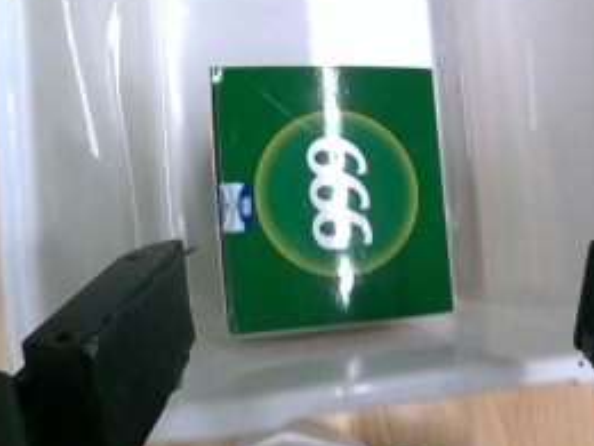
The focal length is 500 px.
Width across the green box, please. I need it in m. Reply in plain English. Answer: Something like 0.074 m.
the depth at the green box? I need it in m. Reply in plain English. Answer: About 0.159 m from the camera.
